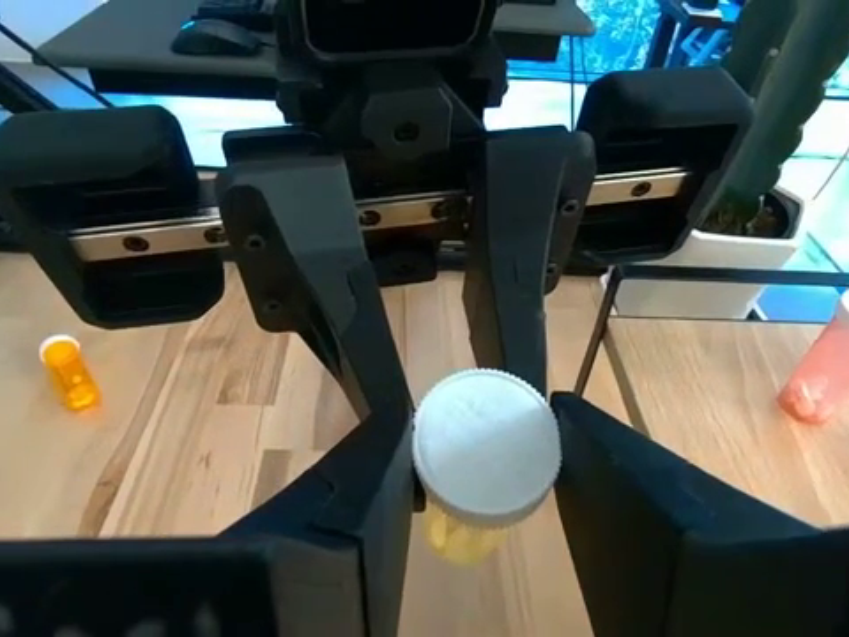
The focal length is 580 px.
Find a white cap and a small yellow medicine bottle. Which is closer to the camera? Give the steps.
White cap: pixel (485, 436), depth ≈ 9.8 cm
Small yellow medicine bottle: pixel (61, 356), depth ≈ 42.4 cm
Compare the depths: 9.8 < 42.4
Answer: white cap
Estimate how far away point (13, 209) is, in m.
0.138
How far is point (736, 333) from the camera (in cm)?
30.9
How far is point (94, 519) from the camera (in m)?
0.354
